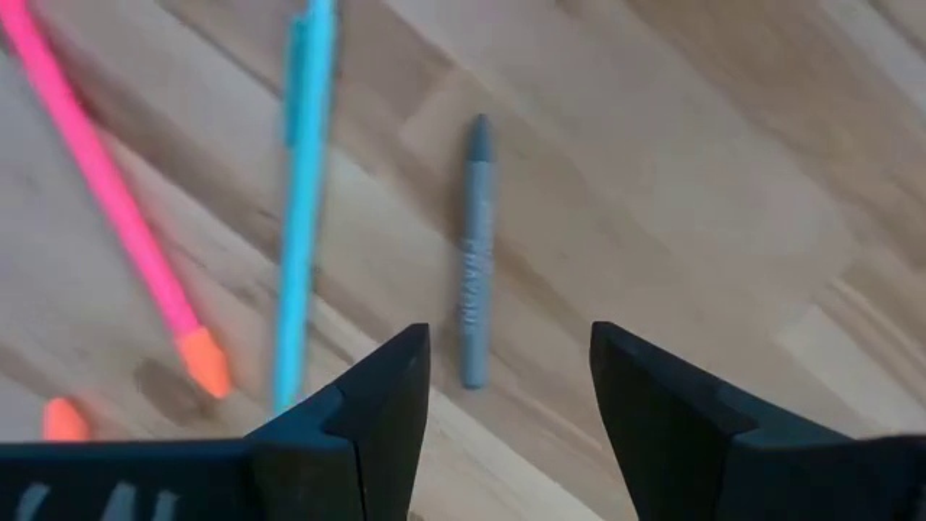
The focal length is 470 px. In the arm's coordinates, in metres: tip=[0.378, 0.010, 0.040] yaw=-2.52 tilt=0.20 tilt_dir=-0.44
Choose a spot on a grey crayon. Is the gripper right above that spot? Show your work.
Grey crayon: at (473, 248)
Going straight down, the gripper lands at: (518, 289)
Error right in the picture ≈ -0.015 m
Error up in the picture ≈ 0.014 m
Picture right, in the arm's axes = (cos(yaw), sin(yaw)) = (cos(-2.52), sin(-2.52)) = (-0.813, -0.582)
Picture up, in the arm's axes = (-sin(yaw), cos(yaw)) = (0.582, -0.813)
Move = error right · picture right + error up · picture up = -0.015 · (-0.813, -0.582) + 0.014 · (0.582, -0.813) = (0.020, -0.003) m
New position = tip + move = (0.378, 0.010) + (0.020, -0.003) = (0.398, 0.007) m
Length of the move = √(0.020² + (-0.003)²) = 0.02022 m
Lined up (within 0.02 m)? 0.02022 ≥ 0.02, so no
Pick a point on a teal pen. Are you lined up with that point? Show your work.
Teal pen: at (301, 203)
Going straight down, the gripper lands at: (518, 289)
Error right in the picture ≈ -0.069 m
Error up in the picture ≈ 0.029 m
Picture right, in the arm's axes = (cos(yaw), sin(yaw)) = (cos(-2.52), sin(-2.52)) = (-0.813, -0.582)
Picture up, in the arm's axes = (-sin(yaw), cos(yaw)) = (0.582, -0.813)
Move = error right · picture right + error up · picture up = -0.069 · (-0.813, -0.582) + 0.029 · (0.582, -0.813) = (0.073, 0.017) m
New position = tip + move = (0.378, 0.010) + (0.073, 0.017) = (0.451, 0.027) m
Length of the move = √(0.073² + 0.017²) = 0.075 m
Lined up (within 0.02 m)? 0.075 ≥ 0.02, so no
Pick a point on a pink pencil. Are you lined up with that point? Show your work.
Pink pencil: at (116, 203)
Going straight down, the gripper lands at: (518, 289)
Error right in the picture ≈ -0.132 m
Error up in the picture ≈ 0.028 m
Picture right, in the arm's axes = (cos(yaw), sin(yaw)) = (cos(-2.52), sin(-2.52)) = (-0.813, -0.582)
Picture up, in the arm's axes = (-sin(yaw), cos(yaw)) = (0.582, -0.813)
Move = error right · picture right + error up · picture up = -0.132 · (-0.813, -0.582) + 0.028 · (0.582, -0.813) = (0.124, 0.054) m
New position = tip + move = (0.378, 0.010) + (0.124, 0.054) = (0.502, 0.064) m
Length of the move = √(0.124² + 0.054²) = 0.135 m
Lined up (within 0.02 m)? 0.135 ≥ 0.02, so no
